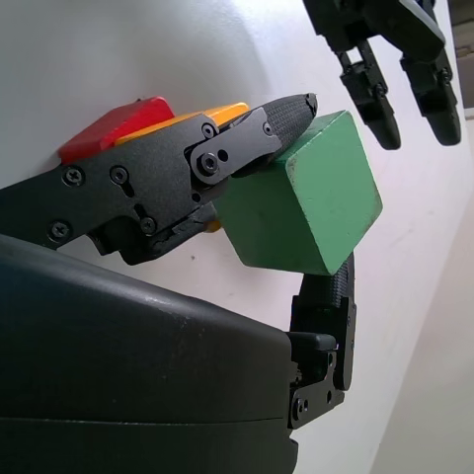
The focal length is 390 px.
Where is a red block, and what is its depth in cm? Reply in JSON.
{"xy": [126, 118], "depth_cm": 18.9}
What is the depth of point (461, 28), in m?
1.676
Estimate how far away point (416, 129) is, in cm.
59.7
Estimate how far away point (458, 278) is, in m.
0.795
